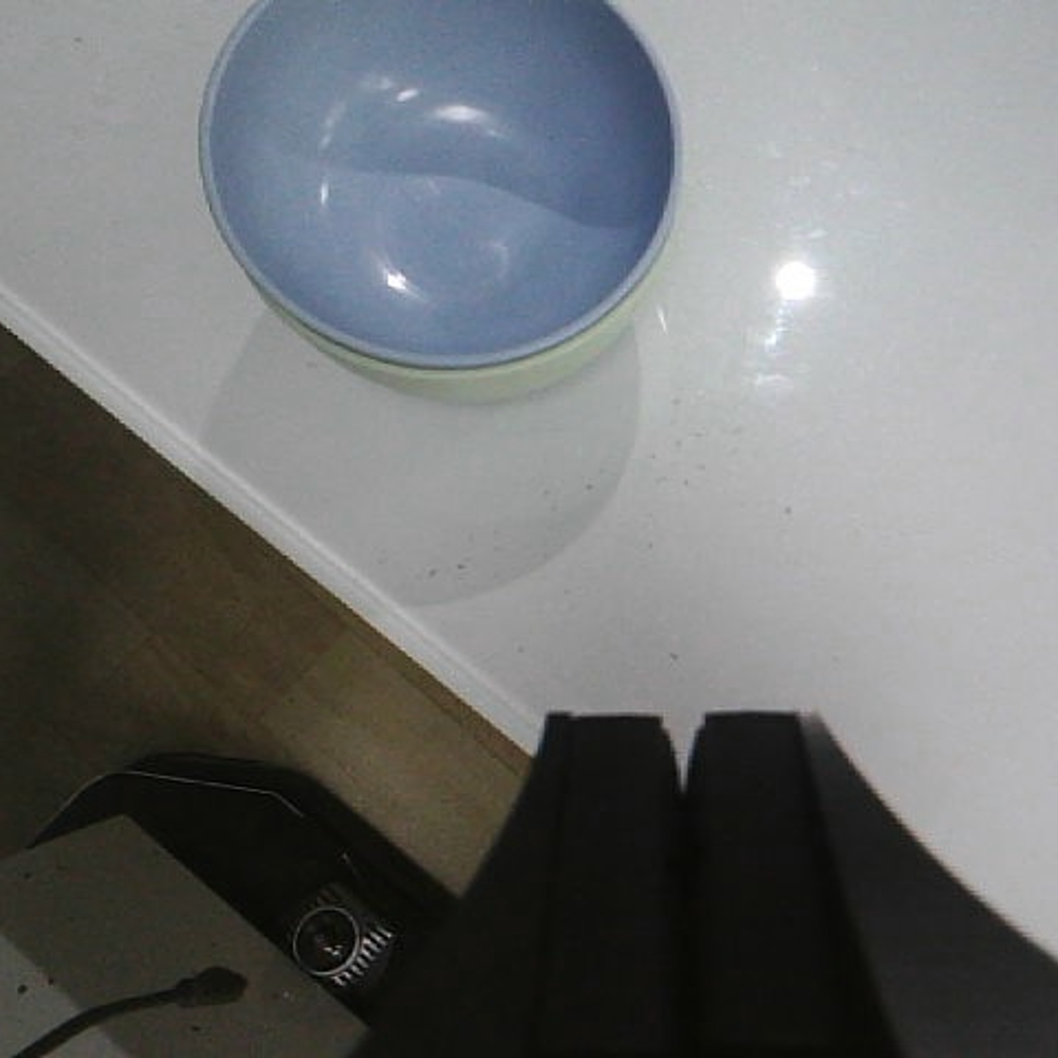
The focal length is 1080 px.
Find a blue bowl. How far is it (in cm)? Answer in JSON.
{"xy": [437, 175], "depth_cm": 36.6}
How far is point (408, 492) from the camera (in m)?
0.353
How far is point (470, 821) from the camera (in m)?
1.068
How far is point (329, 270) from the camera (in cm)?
34.0
